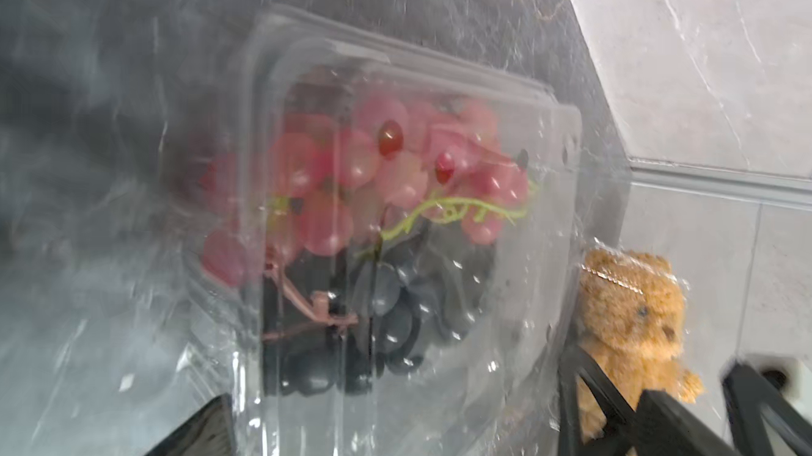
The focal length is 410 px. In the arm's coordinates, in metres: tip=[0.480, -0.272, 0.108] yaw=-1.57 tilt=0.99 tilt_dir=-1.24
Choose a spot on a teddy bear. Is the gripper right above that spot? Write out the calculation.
Teddy bear: at (632, 309)
Where the gripper would land: (234, 313)
Offset right in the picture ≈ 0.404 m
Offset up in the picture ≈ -0.142 m
Picture right, in the arm's axes = (cos(yaw), sin(yaw)) = (cos(-1.57), sin(-1.57)) = (0.001, -1.000)
Picture up, in the arm's axes = (-sin(yaw), cos(yaw)) = (1.000, 0.001)
Move = offset right × picture right + offset up × picture up = 0.404 × (0.001, -1.000) + (-0.142) × (1.000, 0.001) = (-0.142, -0.404) m
Goal = tip + move = (0.480, -0.272) + (-0.142, -0.404) = (0.338, -0.676) m
Length of the move = √((-0.142)² + (-0.404)²) = 0.428 m
Lined up (within 0.02 m)? 0.428 ≥ 0.02, so no
